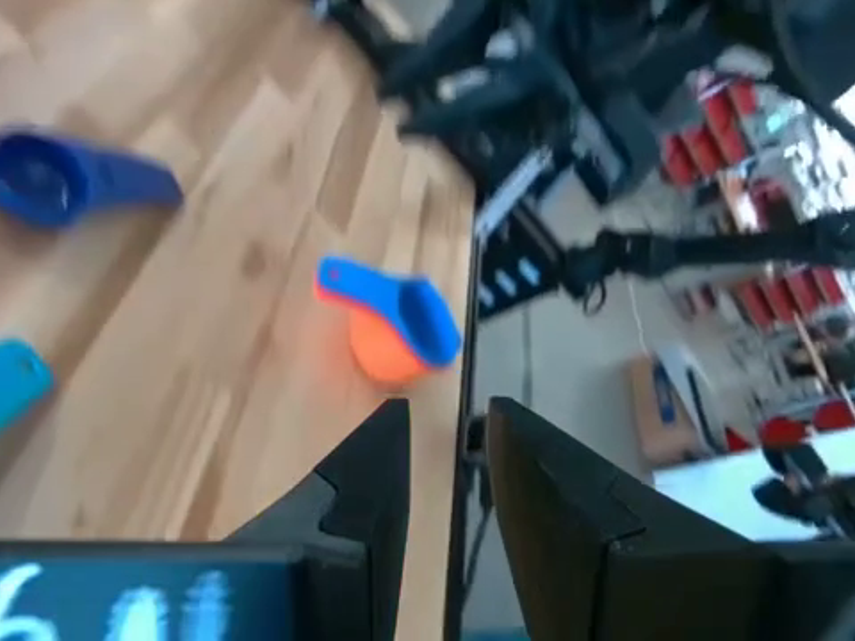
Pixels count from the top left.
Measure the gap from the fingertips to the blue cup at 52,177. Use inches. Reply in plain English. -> 12.4 inches from the fingertips.
